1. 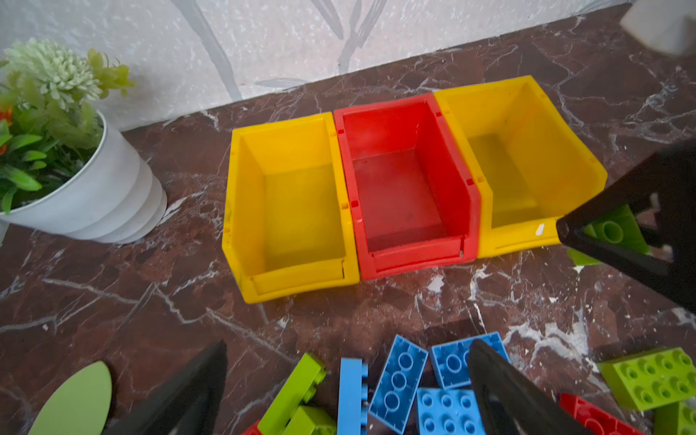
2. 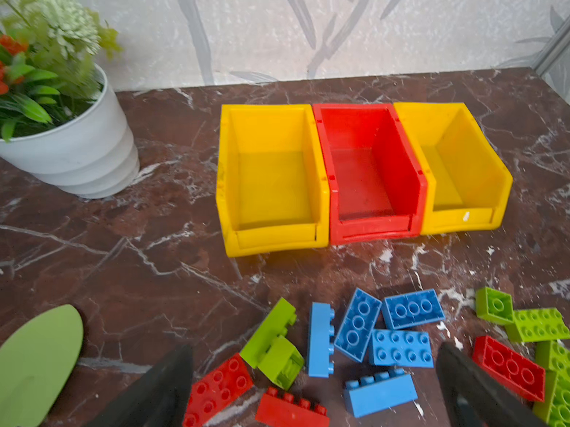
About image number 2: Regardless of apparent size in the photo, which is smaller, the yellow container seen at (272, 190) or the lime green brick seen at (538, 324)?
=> lime green brick
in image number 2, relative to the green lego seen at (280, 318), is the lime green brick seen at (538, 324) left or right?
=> right
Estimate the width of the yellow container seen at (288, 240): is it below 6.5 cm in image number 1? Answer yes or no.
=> No
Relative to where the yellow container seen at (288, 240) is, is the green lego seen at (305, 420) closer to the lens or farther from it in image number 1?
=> closer
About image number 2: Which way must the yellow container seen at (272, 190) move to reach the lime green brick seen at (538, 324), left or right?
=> right
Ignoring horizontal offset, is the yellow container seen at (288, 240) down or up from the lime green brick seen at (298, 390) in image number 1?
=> up
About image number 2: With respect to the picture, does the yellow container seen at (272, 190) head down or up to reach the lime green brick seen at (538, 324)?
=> down
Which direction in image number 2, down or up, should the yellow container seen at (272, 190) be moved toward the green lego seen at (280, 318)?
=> down
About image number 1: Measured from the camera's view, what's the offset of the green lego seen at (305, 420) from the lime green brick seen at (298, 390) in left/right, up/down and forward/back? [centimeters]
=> 1.0 to the right; 0.7 down; 2.3 back
